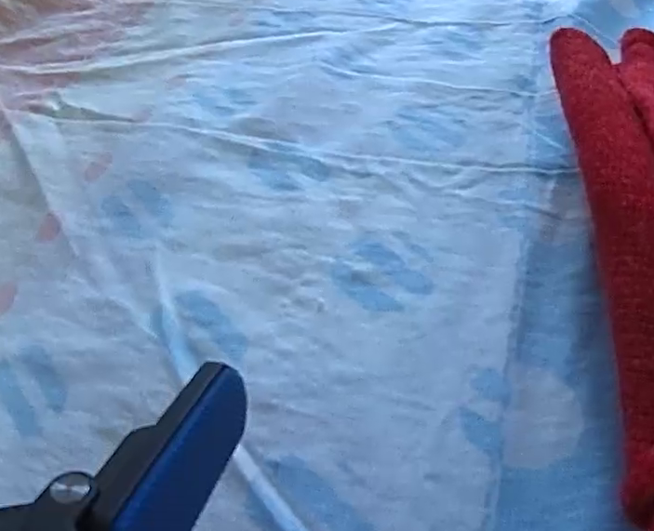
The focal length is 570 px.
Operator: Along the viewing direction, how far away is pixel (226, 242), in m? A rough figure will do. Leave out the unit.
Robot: 0.17
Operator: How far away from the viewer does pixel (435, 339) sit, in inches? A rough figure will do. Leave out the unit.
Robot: 6
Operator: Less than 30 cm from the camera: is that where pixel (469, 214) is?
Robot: Yes.
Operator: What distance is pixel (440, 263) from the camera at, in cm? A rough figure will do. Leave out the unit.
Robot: 16
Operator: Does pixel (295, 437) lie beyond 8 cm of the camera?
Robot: Yes.
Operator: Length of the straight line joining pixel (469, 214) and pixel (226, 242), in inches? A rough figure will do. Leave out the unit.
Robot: 3
